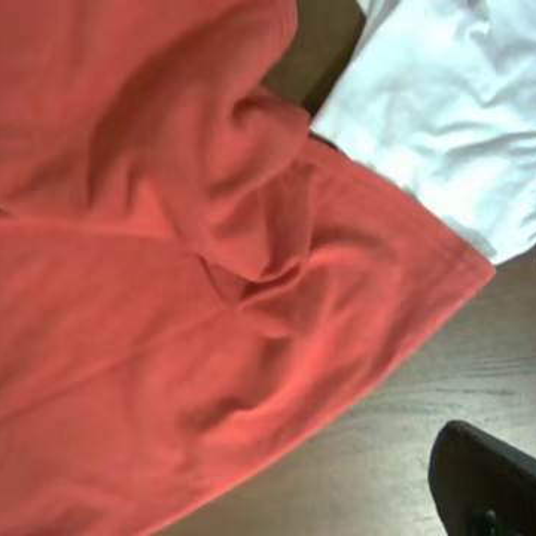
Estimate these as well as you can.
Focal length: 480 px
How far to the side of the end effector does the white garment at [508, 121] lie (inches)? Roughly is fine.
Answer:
right: 7 in
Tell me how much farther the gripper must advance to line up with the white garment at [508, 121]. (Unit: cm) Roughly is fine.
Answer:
about 22 cm
